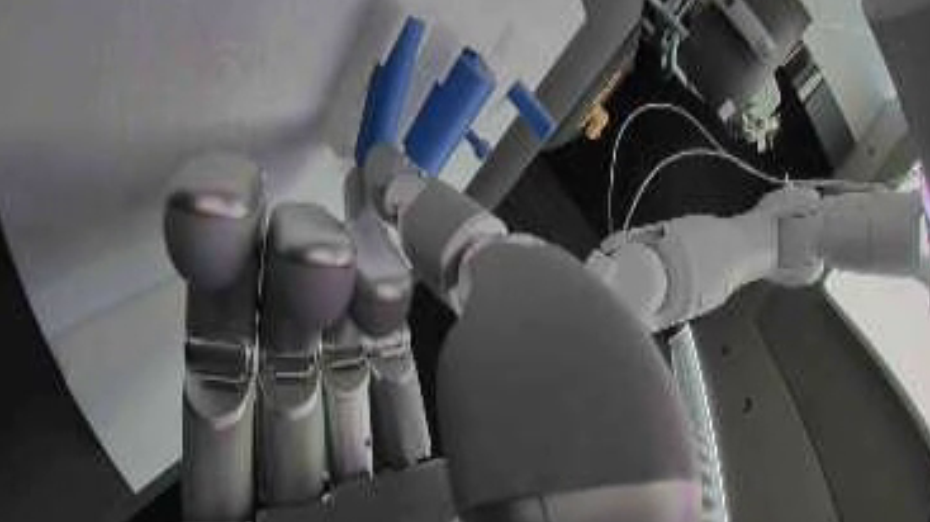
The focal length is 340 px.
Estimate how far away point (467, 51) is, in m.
0.14
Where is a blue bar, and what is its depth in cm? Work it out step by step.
Location: (457, 102)
Edges: (427, 96), (469, 124)
Size in pixels = √((469 - 427)² + (124 - 96)²) = 50 px
True size ≈ 2.2 cm
Distance from the camera = focal length × true size / size in pixels = 340 × 2.2 / 50 = 15.0 cm
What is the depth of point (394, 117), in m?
0.12
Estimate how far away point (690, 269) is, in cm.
35.3
